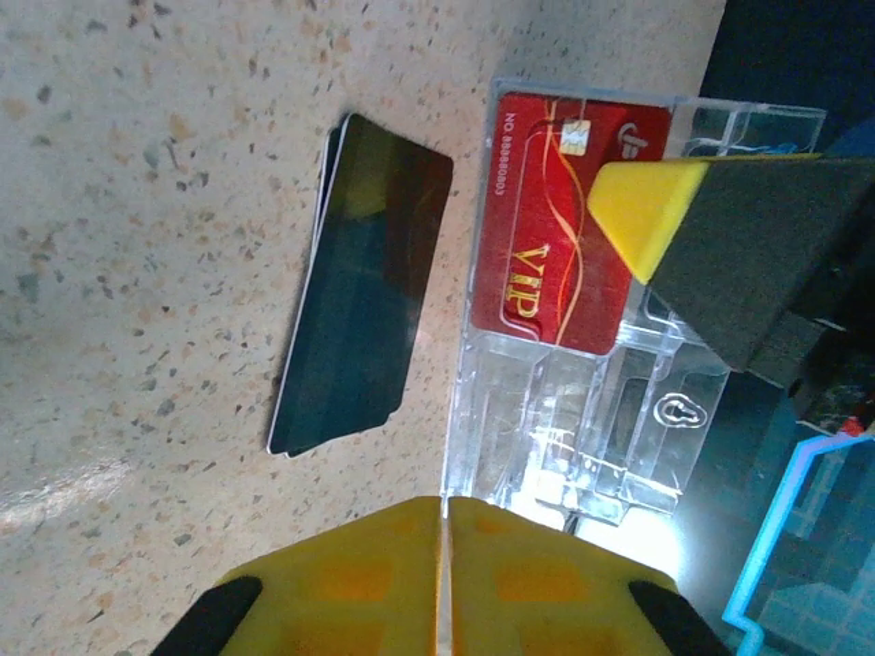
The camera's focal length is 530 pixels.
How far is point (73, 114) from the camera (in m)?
0.076
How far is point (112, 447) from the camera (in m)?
0.098
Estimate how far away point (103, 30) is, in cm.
7.6
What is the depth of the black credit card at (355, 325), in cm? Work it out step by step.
Actual size ≈ 8.8 cm
Opposite edges: (332, 439), (395, 134)
Size in the image = √((395 − 332)² + (439 − 134)²) = 311 px
Depth = focal length × actual size ÷ size in the image = 530 × 8.8 ÷ 311 = 15.0 cm
